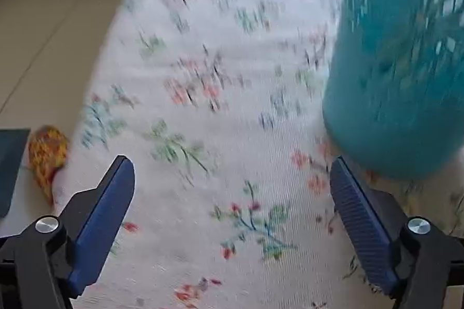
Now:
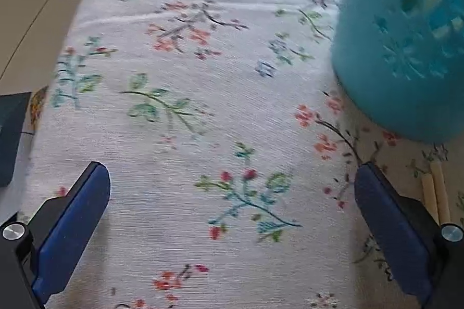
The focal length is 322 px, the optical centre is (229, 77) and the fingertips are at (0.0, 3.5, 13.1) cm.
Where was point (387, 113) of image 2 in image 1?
[369, 155]
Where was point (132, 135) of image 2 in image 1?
[155, 173]
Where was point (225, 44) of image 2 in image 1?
[232, 97]
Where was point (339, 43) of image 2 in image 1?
[328, 97]
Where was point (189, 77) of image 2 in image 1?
[202, 125]
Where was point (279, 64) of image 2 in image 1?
[278, 114]
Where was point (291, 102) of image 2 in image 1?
[288, 147]
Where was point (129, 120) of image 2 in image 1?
[152, 160]
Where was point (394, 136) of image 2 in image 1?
[375, 175]
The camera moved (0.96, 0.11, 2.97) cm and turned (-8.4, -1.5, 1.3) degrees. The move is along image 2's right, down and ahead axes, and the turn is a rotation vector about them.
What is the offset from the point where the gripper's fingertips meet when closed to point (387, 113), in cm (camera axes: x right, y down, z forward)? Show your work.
Same point in image 1: (369, 155)
Lens distortion: noticeable, but triangulation still works here
Corrected for the turn = (369, 155) rotated by (8.4, 1.5, -1.3) degrees = (377, 104)
Parallax in x = 377 - 387 = -10 px
Pixels from centre = 377 - 229 = 148 px
Depth = (focal length * move right - pixels from centre * move ahead) / parallax = (322 * 0.96 - 148 * 2.97) / (-10) = (309.12 - 439.56) / (-10) = -130.44 / (-10) = 13.0 cm
Right of the camera: about 7.0 cm
Down from the camera: about 1.6 cm
Offset = (right, down, depth) - fingertips = (7.0, 1.6, 13.0) - (0.0, 3.5, 13.1) = (7.0, -1.9, -0.1) cm
If I closed now, would that point be between the fingertips? no
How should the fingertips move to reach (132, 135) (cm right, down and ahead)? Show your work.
Same point in image 1: (155, 173)
Lens distortion: small
Corrected for the turn = (155, 173) rotated by (8.4, 1.5, -1.3) degrees = (168, 125)
Parallax in x = 168 - 132 = 36 px
Pixels from centre = 168 - 229 = -61 px
Depth = (focal length * move right - pixels from centre * move ahead) / parallax = (322 * 0.96 - (-61) * 2.97) / 36 = (309.12 - (-181.17)) / 36 = 490.29 / 36 = 13.6 cm
Right of the camera: about -4.3 cm
Down from the camera: about 2.6 cm
Offset = (right, down, depth) - fingertips = (-4.3, 2.6, 13.6) - (0.0, 3.5, 13.1) = (-4.3, -0.9, 0.5) cm
If I closed now, would that point be between the fingertips? maybe
